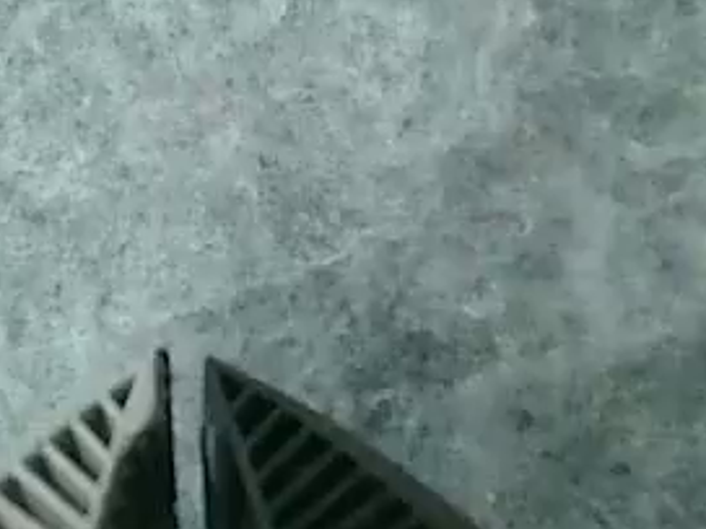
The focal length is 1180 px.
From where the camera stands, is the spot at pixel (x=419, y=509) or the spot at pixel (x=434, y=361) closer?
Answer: The spot at pixel (x=419, y=509).
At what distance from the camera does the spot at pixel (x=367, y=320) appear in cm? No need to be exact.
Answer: 14 centimeters.
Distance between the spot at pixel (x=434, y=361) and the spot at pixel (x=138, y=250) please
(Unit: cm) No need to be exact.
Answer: 4 centimeters.
